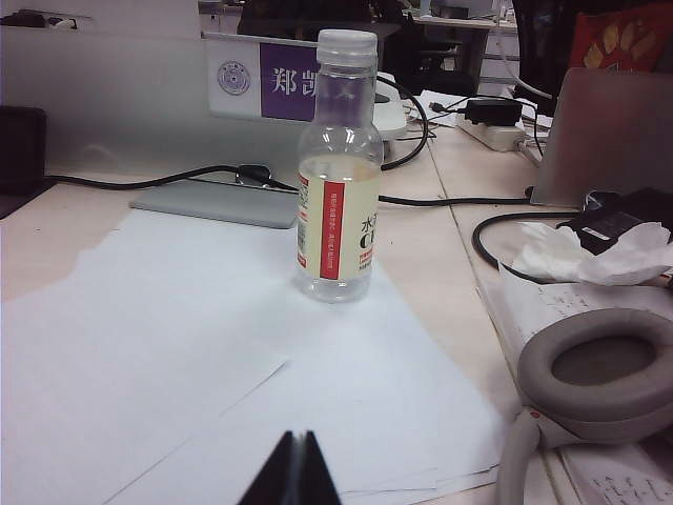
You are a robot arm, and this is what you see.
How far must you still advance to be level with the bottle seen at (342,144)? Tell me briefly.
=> 264 mm more.
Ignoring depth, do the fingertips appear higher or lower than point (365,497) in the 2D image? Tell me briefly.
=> In the 2D image, the fingertips appear higher than point (365,497).
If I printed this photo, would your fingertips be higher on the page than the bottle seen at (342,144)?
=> No.
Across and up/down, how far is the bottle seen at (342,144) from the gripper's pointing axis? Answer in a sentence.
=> Shift 3 mm to the right and 30 mm down.
